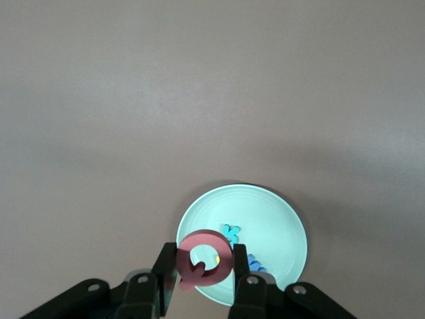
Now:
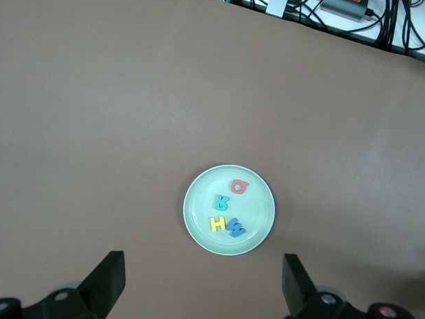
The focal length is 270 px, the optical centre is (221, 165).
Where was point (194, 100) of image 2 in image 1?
[178, 93]
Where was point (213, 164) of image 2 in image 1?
[213, 183]
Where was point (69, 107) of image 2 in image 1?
[14, 119]
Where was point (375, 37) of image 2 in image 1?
out of view
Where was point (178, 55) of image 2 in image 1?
[149, 27]
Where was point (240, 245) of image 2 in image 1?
hidden
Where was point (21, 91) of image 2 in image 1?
out of view
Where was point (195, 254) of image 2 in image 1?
[201, 300]
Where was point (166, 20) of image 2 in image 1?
out of view
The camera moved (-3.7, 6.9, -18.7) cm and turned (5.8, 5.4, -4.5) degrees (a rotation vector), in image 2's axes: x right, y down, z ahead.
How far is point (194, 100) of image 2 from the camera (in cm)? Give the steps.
In image 1: (178, 93)
Lens distortion: small
Without the rotation = (178, 93) rotated by (-5.8, -5.4, 4.5) degrees = (157, 116)
Shift in x = 157 − 194 = -37 px
Pixels from centre = 157 − 221 = -64 px
Depth = (focal length × move right − pixels from centre × move ahead) ÷ shift = (270 × (-3.7) − (-64) × (-18.7)) ÷ (-37) = (-999 − 1196.8) ÷ (-37) = -2195.8 ÷ (-37) = 59.3 cm
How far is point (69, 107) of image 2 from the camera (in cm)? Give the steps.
In image 1: (14, 119)
Lens distortion: small
Without the rotation = (14, 119) rotated by (-5.8, -5.4, 4.5) degrees = (-22, 126)
Shift in x = -22 − 69 = -91 px
Pixels from centre = -22 − 221 = -243 px
Depth = (focal length × move right − pixels from centre × move ahead) ÷ shift = (270 × (-3.7) − (-243) × (-18.7)) ÷ (-91) = (-999 − 4544.1) ÷ (-91) = -5543.1 ÷ (-91) = 60.9 cm
